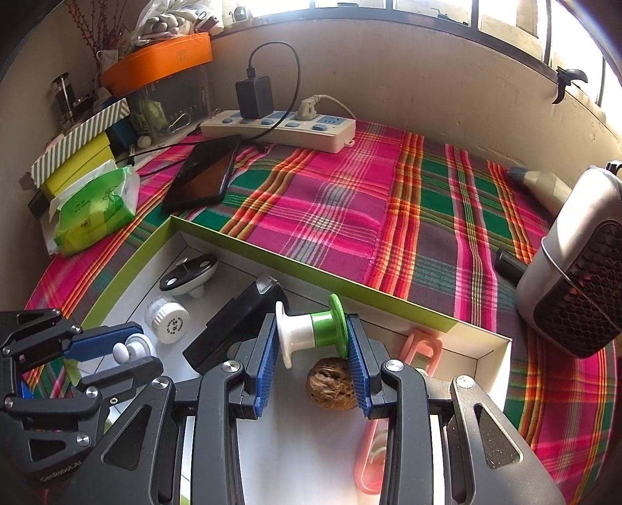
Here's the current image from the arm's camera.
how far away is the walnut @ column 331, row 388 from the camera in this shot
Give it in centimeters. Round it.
10 centimeters
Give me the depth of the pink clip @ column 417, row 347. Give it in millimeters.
107 millimeters
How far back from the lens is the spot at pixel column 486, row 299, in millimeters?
143 millimeters
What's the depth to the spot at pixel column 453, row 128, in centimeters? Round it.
30 centimeters
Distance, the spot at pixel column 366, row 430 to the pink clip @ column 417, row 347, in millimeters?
49 millimeters
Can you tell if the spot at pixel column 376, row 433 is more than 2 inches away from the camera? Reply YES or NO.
YES
